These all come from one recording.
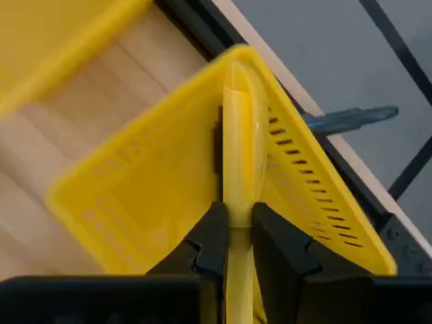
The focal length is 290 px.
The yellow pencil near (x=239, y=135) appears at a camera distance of 110 millimeters.
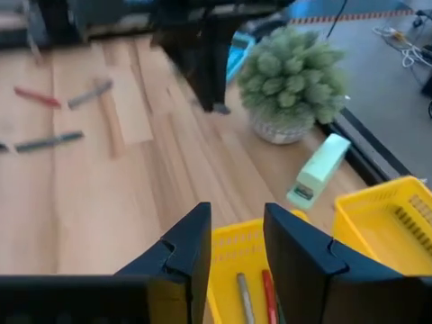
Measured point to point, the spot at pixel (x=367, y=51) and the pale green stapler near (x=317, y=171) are 2491 millimeters apart.
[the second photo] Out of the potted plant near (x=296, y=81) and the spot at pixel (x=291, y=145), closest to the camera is the potted plant near (x=296, y=81).
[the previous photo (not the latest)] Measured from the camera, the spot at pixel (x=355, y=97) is 1202 millimeters away.
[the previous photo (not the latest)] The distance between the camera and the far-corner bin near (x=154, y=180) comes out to 177 millimeters.
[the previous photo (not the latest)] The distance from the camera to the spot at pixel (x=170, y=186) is 179 millimeters.
